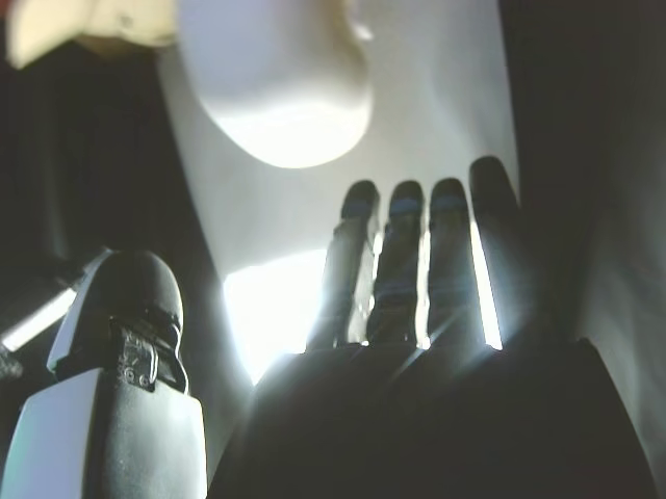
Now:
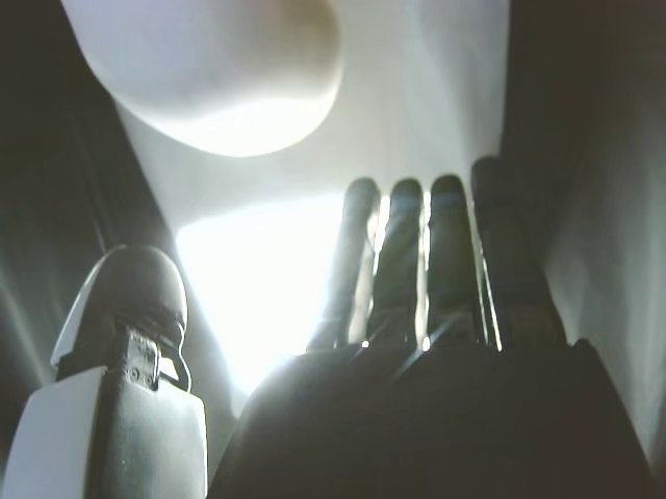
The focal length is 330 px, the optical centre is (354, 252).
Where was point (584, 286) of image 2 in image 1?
[625, 297]
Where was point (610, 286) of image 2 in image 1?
[651, 290]
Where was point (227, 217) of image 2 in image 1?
[270, 259]
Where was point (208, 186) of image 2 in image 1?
[255, 231]
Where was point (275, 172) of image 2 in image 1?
[313, 214]
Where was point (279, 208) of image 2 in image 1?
[317, 247]
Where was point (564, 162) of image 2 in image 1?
[576, 179]
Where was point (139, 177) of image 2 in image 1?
[198, 227]
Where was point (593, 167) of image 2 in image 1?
[604, 178]
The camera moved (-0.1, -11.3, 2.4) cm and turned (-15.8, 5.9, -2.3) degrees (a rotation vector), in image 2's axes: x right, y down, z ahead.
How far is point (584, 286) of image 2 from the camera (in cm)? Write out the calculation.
In image 1: (625, 297)
Lens distortion: too large to triangulate
Estimated depth ≈ 52.3 cm
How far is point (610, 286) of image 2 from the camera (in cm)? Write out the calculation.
In image 1: (651, 290)
Lens distortion: too large to triangulate
Estimated depth ≈ 47.9 cm
